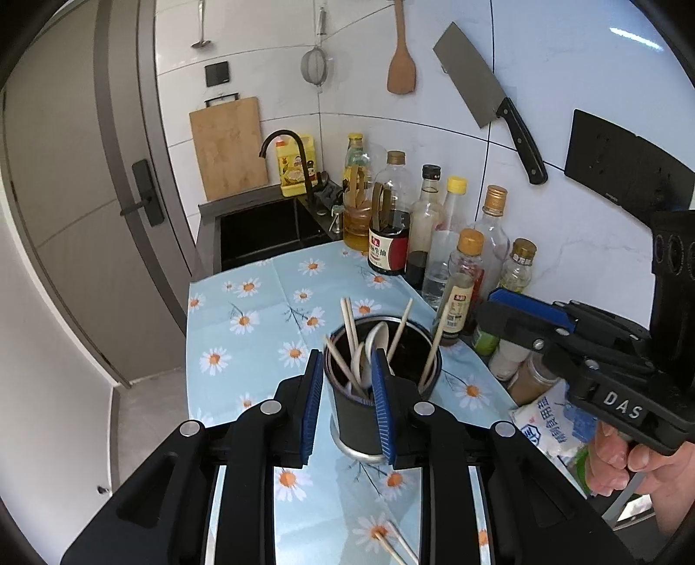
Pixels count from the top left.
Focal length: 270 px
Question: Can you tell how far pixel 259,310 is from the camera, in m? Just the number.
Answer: 0.515

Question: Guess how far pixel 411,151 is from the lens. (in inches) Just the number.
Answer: 20.0

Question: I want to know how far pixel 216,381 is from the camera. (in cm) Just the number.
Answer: 38.8

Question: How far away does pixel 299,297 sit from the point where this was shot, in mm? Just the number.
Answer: 539

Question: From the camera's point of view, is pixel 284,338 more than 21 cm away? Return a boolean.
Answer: True

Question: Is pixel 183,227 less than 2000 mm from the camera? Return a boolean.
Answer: True

